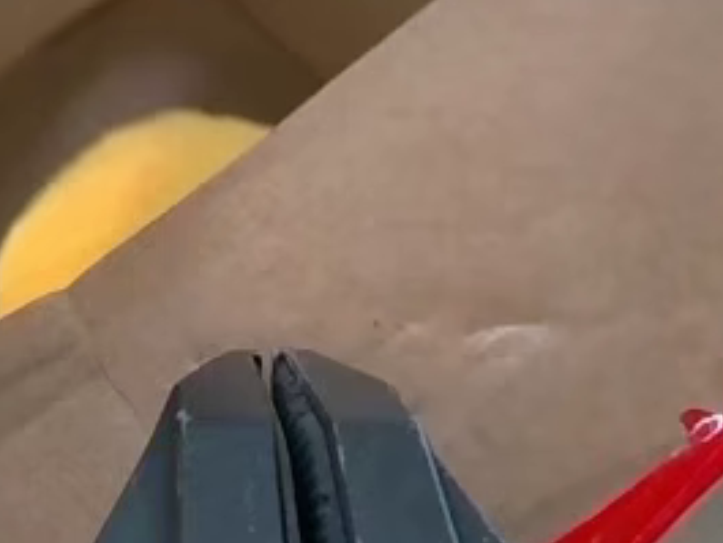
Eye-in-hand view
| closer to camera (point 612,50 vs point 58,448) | point 58,448 |
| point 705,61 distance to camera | 5.3 inches |
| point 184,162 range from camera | 9.0 inches |
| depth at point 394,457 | 2.9 inches |
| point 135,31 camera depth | 10.4 inches |
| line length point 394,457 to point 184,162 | 6.4 inches |
